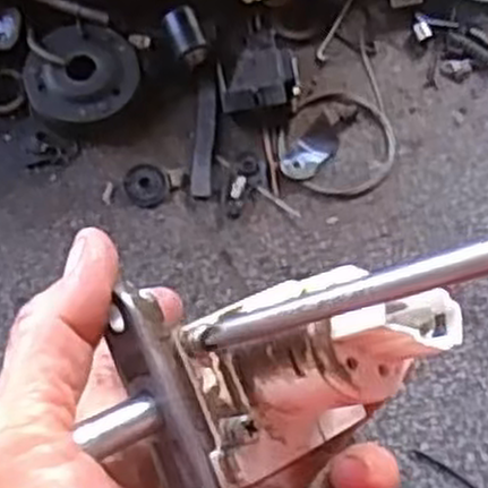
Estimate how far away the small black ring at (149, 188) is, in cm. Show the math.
Edges: (122, 185), (170, 185)
Actual span ≈ 4.1 cm
Apparent span = 170 − 122 = 48 px
Focal length ≈ 890 px
Depth = focal length × actual span ÷ apparent span = 890 × 4.1 ÷ 48 = 76.0 cm
